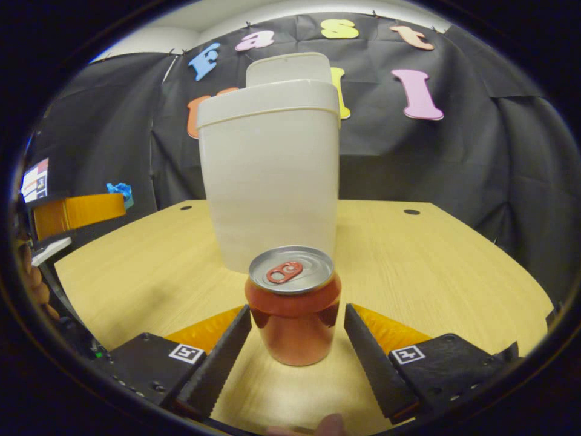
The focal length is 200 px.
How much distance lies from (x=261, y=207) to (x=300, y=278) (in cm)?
14.5

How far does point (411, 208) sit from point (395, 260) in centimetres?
36.0

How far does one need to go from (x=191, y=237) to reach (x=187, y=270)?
0.16m

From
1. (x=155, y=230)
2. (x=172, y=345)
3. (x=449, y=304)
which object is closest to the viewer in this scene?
(x=172, y=345)

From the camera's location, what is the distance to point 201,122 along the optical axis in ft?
0.69

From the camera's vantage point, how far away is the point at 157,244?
378mm

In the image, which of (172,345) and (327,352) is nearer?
(172,345)

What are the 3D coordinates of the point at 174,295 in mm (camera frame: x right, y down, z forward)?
(-167, 123, 217)

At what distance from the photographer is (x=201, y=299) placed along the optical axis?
217 millimetres

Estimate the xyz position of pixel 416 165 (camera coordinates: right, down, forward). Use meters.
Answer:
(0.473, -0.233, 0.591)

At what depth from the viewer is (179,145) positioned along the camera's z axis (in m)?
0.86

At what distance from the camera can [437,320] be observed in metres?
0.14

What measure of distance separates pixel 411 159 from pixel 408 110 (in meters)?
0.23

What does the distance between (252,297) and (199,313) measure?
14.1 cm

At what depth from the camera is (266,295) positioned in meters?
0.10

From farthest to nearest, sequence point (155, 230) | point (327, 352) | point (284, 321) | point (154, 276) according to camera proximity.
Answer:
point (155, 230)
point (154, 276)
point (327, 352)
point (284, 321)

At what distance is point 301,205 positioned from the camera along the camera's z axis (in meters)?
0.23

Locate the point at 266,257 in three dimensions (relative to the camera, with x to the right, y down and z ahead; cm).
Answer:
(-1.7, 3.2, 13.3)

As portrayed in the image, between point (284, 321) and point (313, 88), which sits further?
point (313, 88)

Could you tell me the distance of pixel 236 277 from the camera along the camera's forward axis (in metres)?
0.27

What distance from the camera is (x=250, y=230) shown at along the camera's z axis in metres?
0.25

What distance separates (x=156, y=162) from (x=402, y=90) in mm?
1326

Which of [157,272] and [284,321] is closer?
[284,321]
